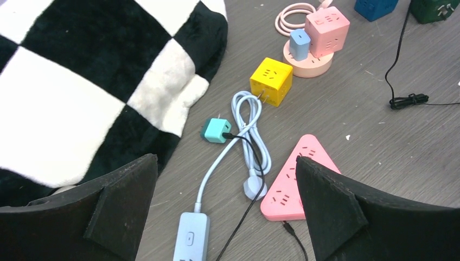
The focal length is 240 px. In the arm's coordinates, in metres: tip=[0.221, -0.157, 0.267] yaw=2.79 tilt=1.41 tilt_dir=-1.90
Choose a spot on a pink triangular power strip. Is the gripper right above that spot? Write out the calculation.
Pink triangular power strip: at (281, 207)
Where the gripper would land: (256, 225)
Gap right in the picture ≈ 0.041 m
Gap up in the picture ≈ 0.016 m
Picture right, in the arm's axes = (cos(yaw), sin(yaw)) = (cos(2.79), sin(2.79)) = (-0.939, 0.344)
Picture up, in the arm's axes = (-sin(yaw), cos(yaw)) = (-0.344, -0.939)
Move = gap right × picture right + gap up × picture up = 0.041 × (-0.939, 0.344) + 0.016 × (-0.344, -0.939) = (-0.044, -0.001) m
Target = tip + move = (0.221, -0.157) + (-0.044, -0.001) = (0.177, -0.158) m
Length of the move = √((-0.044)² + (-0.001)²) = 0.044 m
Lined up (within 0.02 m)? 0.044 ≥ 0.02, so no
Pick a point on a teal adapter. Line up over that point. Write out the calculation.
Teal adapter: at (217, 126)
Where the gripper would land: (256, 225)
Gap right in the picture ≈ -0.056 m
Gap up in the picture ≈ 0.163 m
Picture right, in the arm's axes = (cos(yaw), sin(yaw)) = (cos(2.79), sin(2.79)) = (-0.939, 0.344)
Picture up, in the arm's axes = (-sin(yaw), cos(yaw)) = (-0.344, -0.939)
Move = gap right × picture right + gap up × picture up = -0.056 × (-0.939, 0.344) + 0.163 × (-0.344, -0.939) = (-0.003, -0.172) m
Target = tip + move = (0.221, -0.157) + (-0.003, -0.172) = (0.218, -0.329) m
Length of the move = √((-0.003)² + (-0.172)²) = 0.172 m
Lined up to begin with (within 0.02 m)? 0.172 ≥ 0.02, so no
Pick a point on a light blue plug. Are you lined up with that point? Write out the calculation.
Light blue plug: at (299, 43)
Where the gripper would land: (256, 225)
Gap right in the picture ≈ 0.105 m
Gap up in the picture ≈ 0.300 m
Picture right, in the arm's axes = (cos(yaw), sin(yaw)) = (cos(2.79), sin(2.79)) = (-0.939, 0.344)
Picture up, in the arm's axes = (-sin(yaw), cos(yaw)) = (-0.344, -0.939)
Move = gap right × picture right + gap up × picture up = 0.105 × (-0.939, 0.344) + 0.300 × (-0.344, -0.939) = (-0.202, -0.246) m
Target = tip + move = (0.221, -0.157) + (-0.202, -0.246) = (0.019, -0.403) m
Length of the move = √((-0.202)² + (-0.246)²) = 0.318 m
Lined up (within 0.02 m)? 0.318 ≥ 0.02, so no
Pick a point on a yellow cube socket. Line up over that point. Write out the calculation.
Yellow cube socket: at (270, 81)
Where the gripper would land: (256, 225)
Gap right in the picture ≈ 0.045 m
Gap up in the picture ≈ 0.228 m
Picture right, in the arm's axes = (cos(yaw), sin(yaw)) = (cos(2.79), sin(2.79)) = (-0.939, 0.344)
Picture up, in the arm's axes = (-sin(yaw), cos(yaw)) = (-0.344, -0.939)
Move = gap right × picture right + gap up × picture up = 0.045 × (-0.939, 0.344) + 0.228 × (-0.344, -0.939) = (-0.121, -0.199) m
Target = tip + move = (0.221, -0.157) + (-0.121, -0.199) = (0.100, -0.356) m
Length of the move = √((-0.121)² + (-0.199)²) = 0.233 m
Lined up to begin with (within 0.02 m)? 0.233 ≥ 0.02, so no
